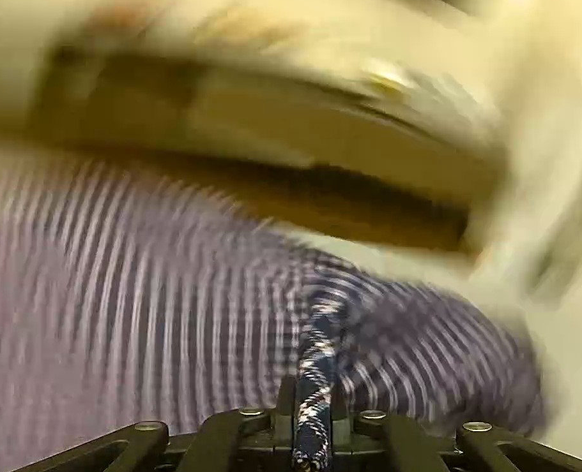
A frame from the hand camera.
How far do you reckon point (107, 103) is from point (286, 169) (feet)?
~2.1 feet
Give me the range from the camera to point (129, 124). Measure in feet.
~4.9 feet
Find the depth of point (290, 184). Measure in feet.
~5.5 feet
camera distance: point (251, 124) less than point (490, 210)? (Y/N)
Y
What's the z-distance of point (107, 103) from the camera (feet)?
~4.7 feet
